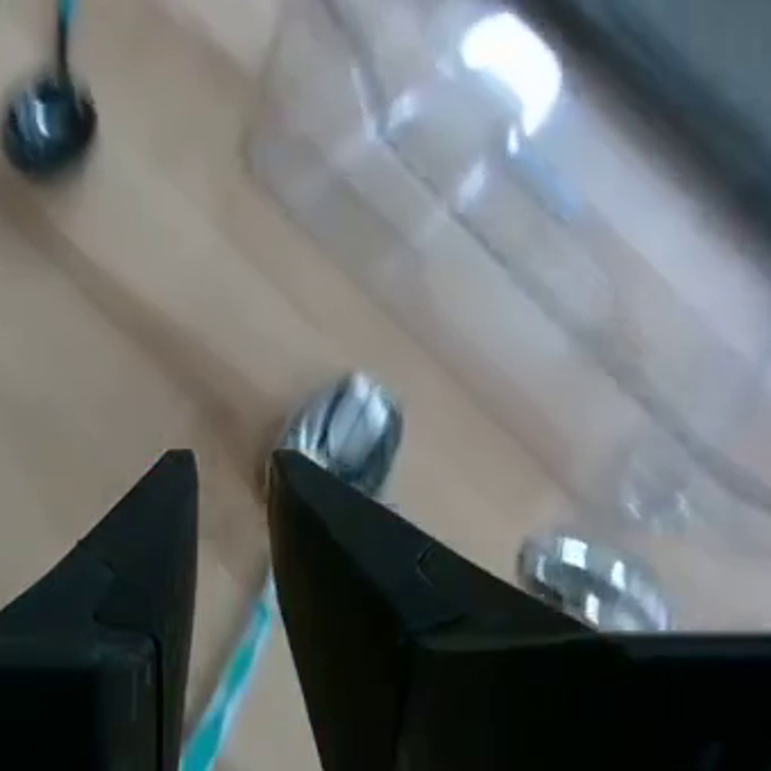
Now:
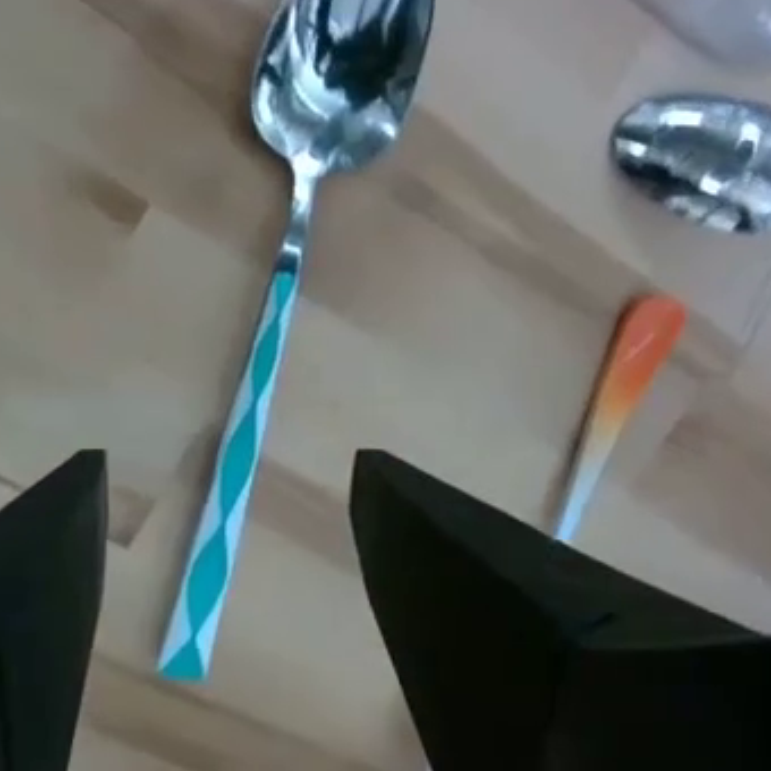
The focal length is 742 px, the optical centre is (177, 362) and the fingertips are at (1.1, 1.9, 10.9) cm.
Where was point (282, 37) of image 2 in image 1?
[294, 436]
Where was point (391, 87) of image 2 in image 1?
[361, 480]
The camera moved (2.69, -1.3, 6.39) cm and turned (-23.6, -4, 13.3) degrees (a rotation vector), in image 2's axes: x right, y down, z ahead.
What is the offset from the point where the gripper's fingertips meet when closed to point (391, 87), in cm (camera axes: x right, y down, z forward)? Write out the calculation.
In image 1: (361, 480)
Lens distortion: small, but the shift is too small to rely on once the turn is undone
Depth by eye: about 17.5 cm
Right of the camera = (x - centre x) * depth / focal length = (391 - 177) * 17.5 / 742 = 5.0 cm
Down from the camera = (y - centre y) * depth / focal length = (87 - 362) * 17.5 / 742 = -6.5 cm
From the fingertips = (right, down, depth) - fingertips = (5.0, -6.5, 17.5) - (1.1, 1.9, 10.9) = (3.9, -8.4, 6.6) cm
Would closing now pinch that exact spot? no
